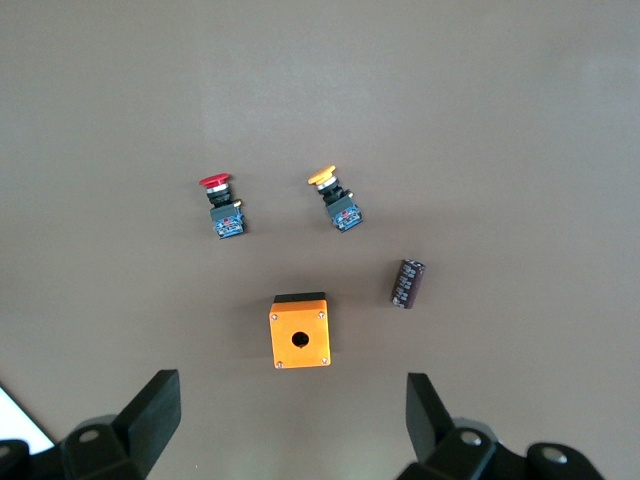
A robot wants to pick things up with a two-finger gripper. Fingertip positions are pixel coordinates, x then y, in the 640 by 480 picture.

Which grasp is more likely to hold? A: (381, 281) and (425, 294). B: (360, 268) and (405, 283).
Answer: A

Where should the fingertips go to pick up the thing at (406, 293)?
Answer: [[389, 277], [422, 285]]

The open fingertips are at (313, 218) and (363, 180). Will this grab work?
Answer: Yes

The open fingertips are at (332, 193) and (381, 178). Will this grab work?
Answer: No

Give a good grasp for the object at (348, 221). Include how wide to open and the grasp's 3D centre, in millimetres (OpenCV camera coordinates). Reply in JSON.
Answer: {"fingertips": [[318, 209], [357, 186]], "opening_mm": 58, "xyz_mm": [19, -57, 503]}

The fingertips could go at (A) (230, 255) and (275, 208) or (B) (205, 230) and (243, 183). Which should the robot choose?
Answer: B

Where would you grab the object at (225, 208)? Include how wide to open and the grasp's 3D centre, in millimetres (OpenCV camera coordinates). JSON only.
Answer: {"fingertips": [[205, 210], [249, 198]], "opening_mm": 59, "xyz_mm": [-123, -48, 503]}

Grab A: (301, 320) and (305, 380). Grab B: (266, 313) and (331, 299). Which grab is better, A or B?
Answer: B

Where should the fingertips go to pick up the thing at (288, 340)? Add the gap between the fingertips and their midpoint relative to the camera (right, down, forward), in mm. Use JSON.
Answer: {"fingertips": [[267, 331], [334, 326]], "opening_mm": 90, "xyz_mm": [-28, 116, 516]}

